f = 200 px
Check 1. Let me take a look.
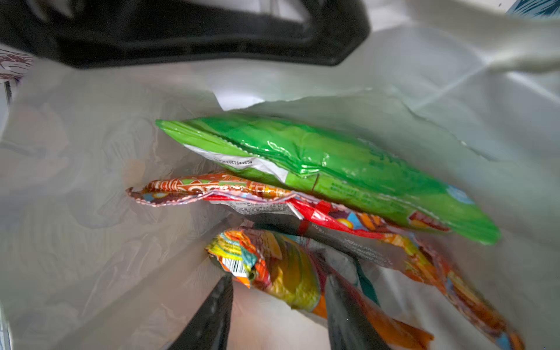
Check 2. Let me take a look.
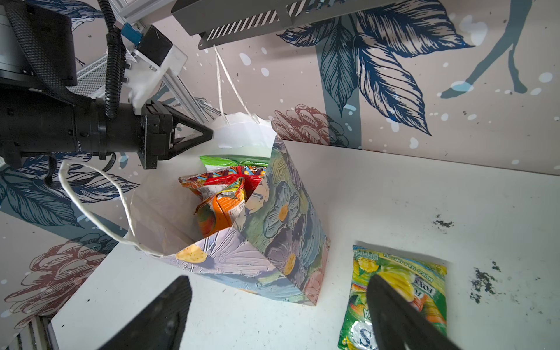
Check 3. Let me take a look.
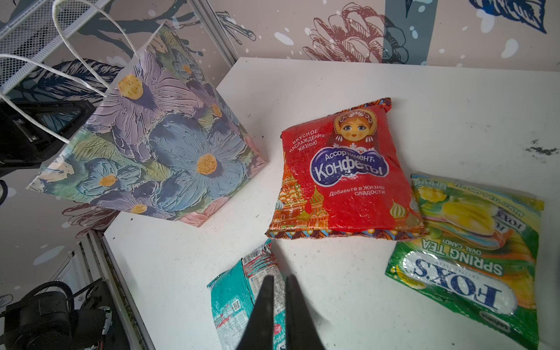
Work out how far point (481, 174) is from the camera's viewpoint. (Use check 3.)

28.3 cm

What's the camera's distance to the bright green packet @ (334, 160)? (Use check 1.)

10.2 cm

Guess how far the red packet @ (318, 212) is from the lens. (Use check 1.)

10.7 cm

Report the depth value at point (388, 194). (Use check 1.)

10.0 cm

